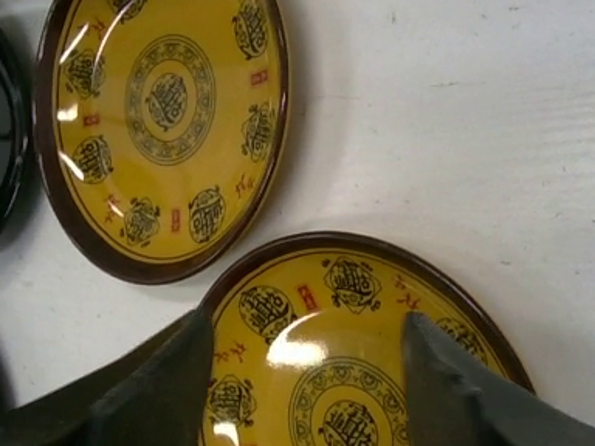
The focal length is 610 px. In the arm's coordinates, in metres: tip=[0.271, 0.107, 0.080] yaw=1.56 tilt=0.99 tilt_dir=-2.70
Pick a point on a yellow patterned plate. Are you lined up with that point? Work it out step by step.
Yellow patterned plate: at (165, 78)
Going straight down, the gripper lands at: (408, 303)
Offset right in the picture: about -0.116 m
Offset up in the picture: about 0.088 m
Picture right, in the arm's axes = (cos(yaw), sin(yaw)) = (cos(1.56), sin(1.56)) = (0.011, 1.000)
Picture up, in the arm's axes = (-sin(yaw), cos(yaw)) = (-1.000, 0.011)
Move = offset right * picture right + offset up * picture up = -0.116 * (0.011, 1.000) + 0.088 * (-1.000, 0.011) = (-0.089, -0.115) m
Goal = tip + move = (0.271, 0.107) + (-0.089, -0.115) = (0.182, -0.008) m
Length of the move = sqrt((-0.089)^2 + (-0.115)^2) = 0.145 m
Lined up (within 0.02 m)? 0.145 >= 0.02, so no
